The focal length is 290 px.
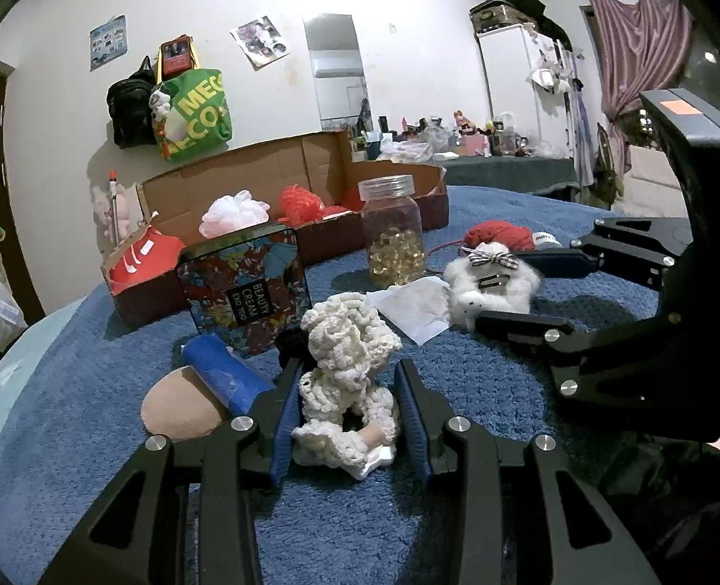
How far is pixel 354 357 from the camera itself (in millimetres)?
100

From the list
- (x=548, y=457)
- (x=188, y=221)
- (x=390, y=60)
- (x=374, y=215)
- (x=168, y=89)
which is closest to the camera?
(x=548, y=457)

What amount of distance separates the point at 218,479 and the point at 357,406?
0.056 meters

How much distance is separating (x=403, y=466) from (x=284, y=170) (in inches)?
18.64

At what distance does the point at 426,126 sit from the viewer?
4.500ft

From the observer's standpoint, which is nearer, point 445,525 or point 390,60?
point 445,525

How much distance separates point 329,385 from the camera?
9.9cm

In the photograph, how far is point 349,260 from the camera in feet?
0.878

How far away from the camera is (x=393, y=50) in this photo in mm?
1262

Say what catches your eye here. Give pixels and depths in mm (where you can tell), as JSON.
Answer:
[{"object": "floral tin", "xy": [246, 284], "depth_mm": 146}, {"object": "cream crocheted scrunchie", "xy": [347, 341], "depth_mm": 100}, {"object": "blue roll", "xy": [222, 375], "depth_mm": 112}, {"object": "open cardboard box", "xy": [265, 164], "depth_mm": 436}, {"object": "blue blanket", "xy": [65, 394]}, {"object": "toy", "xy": [495, 284], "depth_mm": 162}]

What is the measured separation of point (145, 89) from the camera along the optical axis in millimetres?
700

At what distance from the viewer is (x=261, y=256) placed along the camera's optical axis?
145 mm

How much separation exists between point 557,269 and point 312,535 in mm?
180

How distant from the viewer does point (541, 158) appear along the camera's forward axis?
1.154m

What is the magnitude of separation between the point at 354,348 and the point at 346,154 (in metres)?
0.457

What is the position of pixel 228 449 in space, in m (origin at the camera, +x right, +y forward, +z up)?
(-0.033, 0.061, -0.039)

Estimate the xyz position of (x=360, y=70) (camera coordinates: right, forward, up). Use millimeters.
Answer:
(15, 1241, 1177)

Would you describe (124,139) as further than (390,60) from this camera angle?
No
